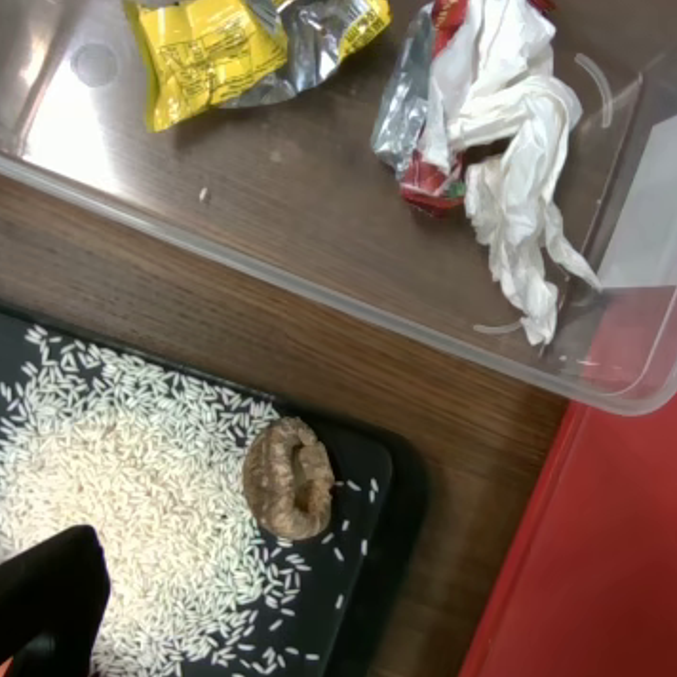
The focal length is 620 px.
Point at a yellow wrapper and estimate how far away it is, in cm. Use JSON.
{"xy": [212, 50], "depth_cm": 25.1}
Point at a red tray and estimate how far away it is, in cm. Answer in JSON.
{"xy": [664, 474], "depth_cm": 30.8}
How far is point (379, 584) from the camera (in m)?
0.289
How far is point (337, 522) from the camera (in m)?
0.284
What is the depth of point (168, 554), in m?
0.270
